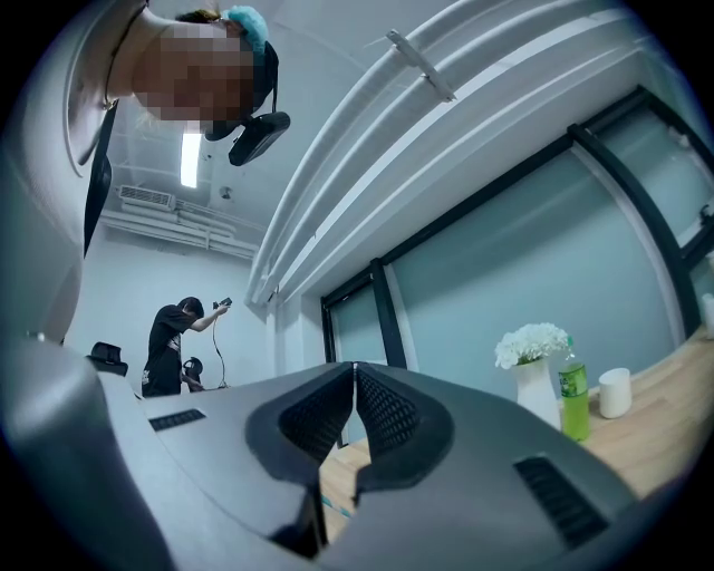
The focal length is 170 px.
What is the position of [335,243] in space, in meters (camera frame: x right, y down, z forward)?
(-0.195, -0.327, 1.420)

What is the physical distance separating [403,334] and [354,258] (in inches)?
26.70

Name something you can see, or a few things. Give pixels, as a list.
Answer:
- white roll (615, 393)
- person (173, 340)

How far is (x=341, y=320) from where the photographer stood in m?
1.689

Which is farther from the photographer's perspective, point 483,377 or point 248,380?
point 248,380

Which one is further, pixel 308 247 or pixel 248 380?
pixel 248 380

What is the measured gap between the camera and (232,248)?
211.7cm

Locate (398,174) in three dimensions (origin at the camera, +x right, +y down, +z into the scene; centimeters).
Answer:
(25.0, -65.4, 91.2)

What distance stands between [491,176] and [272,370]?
104.65 inches

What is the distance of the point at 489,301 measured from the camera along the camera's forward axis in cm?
76.6

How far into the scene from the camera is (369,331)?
1361 millimetres

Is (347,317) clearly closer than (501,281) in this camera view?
No

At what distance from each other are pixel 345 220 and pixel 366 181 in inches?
13.54

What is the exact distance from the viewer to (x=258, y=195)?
210.7 centimetres

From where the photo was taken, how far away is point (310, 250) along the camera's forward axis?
1.475m

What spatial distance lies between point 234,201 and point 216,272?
3.627ft

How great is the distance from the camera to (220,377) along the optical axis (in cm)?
153.3

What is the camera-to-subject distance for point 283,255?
1.449m
